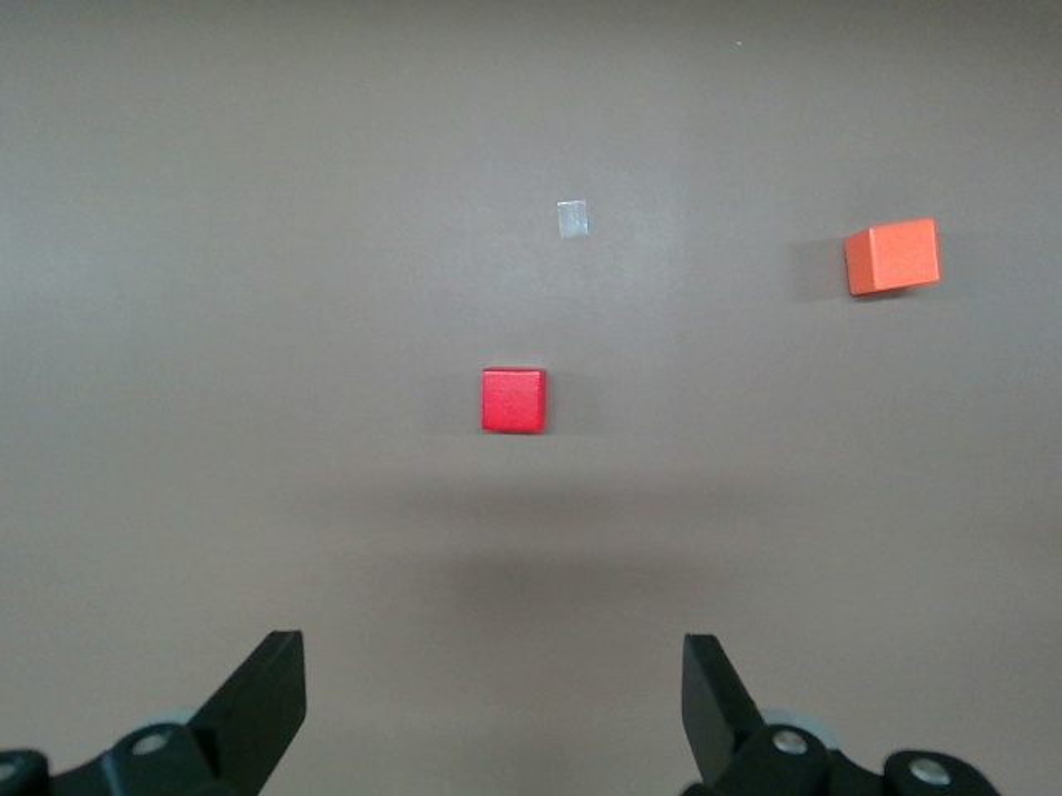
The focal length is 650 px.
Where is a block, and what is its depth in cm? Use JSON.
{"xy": [886, 256], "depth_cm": 49.8}
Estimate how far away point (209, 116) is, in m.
0.563
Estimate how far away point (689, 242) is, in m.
0.549
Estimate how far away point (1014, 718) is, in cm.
56.8
